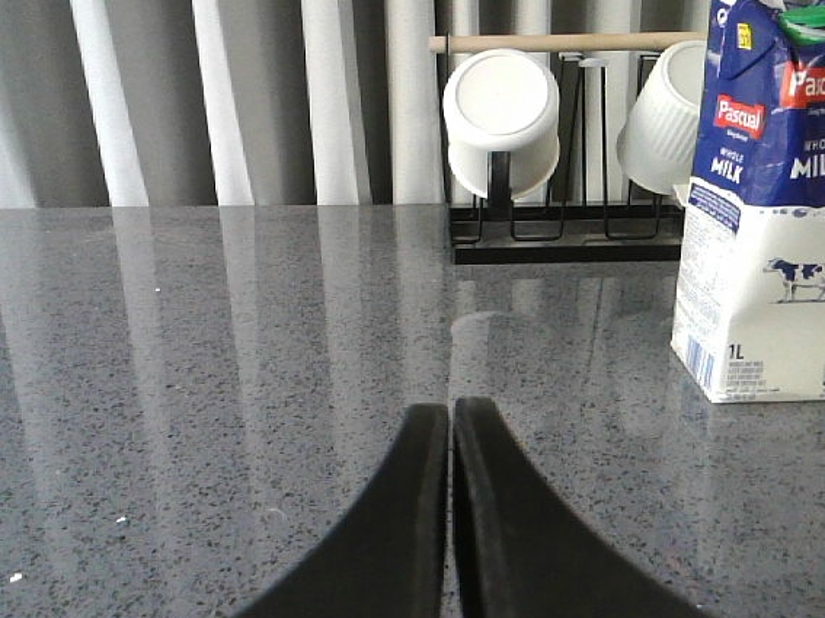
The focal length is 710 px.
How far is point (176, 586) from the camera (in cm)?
26.2
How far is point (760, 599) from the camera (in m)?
0.252
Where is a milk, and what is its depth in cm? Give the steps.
Position in the image: (783, 201)
Opposite edges: (762, 399), (810, 4)
Span in the image = √((810 − 762)² + (399 − 4)²) = 398 px
Physical span ≈ 19.2 cm
Depth = focal length × physical span ÷ span in the image = 710 × 19.2 ÷ 398 = 34.3 cm
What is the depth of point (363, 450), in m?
0.341
